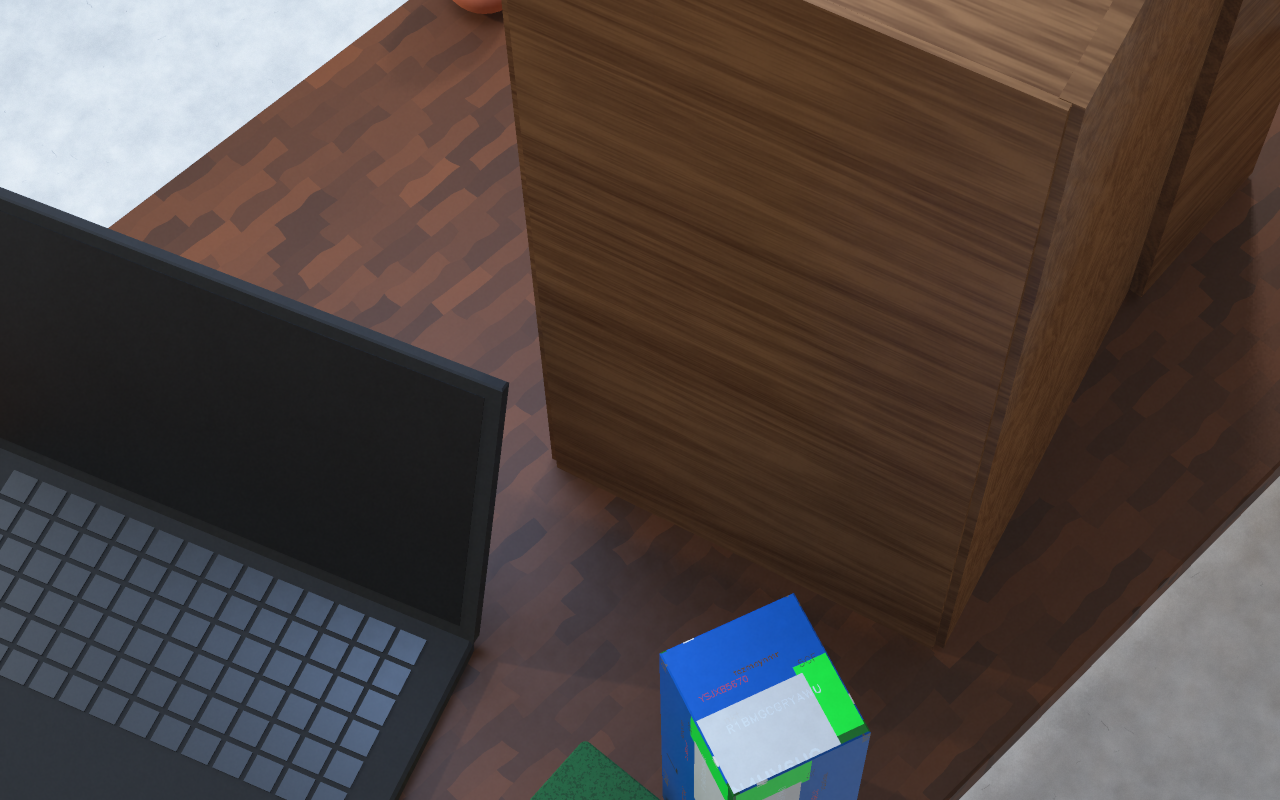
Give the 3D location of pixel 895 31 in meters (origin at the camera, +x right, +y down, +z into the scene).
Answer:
(0.093, -0.134, 0.839)

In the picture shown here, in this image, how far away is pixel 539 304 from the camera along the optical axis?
117.2cm

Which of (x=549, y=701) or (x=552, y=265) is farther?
(x=549, y=701)

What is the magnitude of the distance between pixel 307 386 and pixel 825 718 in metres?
0.333

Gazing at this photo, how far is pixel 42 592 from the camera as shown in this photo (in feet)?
4.203

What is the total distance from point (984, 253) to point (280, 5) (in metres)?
1.677

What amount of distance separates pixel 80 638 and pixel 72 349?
0.160m

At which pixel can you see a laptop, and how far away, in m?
(223,530), 1.290 m

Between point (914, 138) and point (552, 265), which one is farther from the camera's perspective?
point (552, 265)

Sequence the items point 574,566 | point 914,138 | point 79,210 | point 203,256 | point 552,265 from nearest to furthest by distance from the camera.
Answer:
point 914,138 < point 552,265 < point 574,566 < point 203,256 < point 79,210

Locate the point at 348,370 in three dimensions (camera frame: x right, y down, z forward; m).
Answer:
(-0.148, -0.015, 1.168)

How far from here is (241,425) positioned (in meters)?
1.227

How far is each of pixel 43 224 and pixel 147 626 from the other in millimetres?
232

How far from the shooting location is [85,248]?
1190mm

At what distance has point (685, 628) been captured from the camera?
1278 mm

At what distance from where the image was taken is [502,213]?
1.409 meters

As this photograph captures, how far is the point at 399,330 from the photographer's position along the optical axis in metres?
1.371

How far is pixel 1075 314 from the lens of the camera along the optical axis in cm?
112.8
